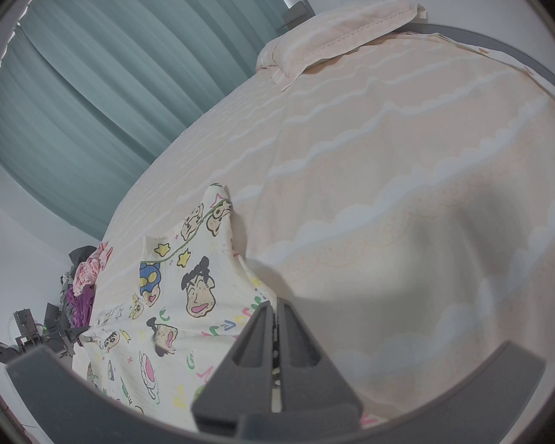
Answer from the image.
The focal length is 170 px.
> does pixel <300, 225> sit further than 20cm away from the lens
No.
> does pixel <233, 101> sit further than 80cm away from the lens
No.
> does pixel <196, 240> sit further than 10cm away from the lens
Yes.
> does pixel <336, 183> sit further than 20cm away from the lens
No.
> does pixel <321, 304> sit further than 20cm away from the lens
No.
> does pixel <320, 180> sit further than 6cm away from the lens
Yes.
